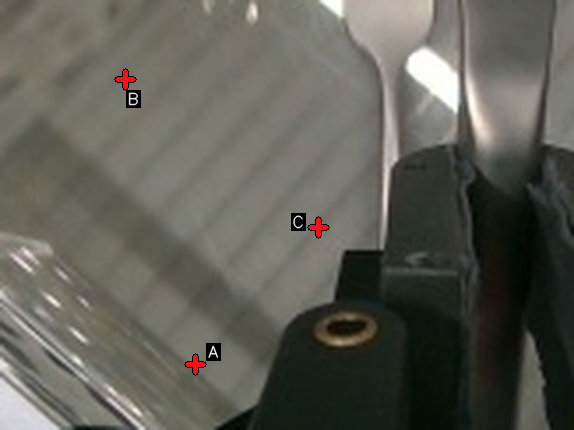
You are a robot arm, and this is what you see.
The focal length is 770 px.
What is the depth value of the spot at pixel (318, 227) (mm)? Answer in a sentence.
It's about 191 millimetres away.
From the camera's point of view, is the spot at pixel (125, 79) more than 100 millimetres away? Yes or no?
Yes.
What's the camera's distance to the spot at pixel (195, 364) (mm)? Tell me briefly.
Maybe 192 millimetres.
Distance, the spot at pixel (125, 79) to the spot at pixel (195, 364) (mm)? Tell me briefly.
Roughly 72 millimetres.
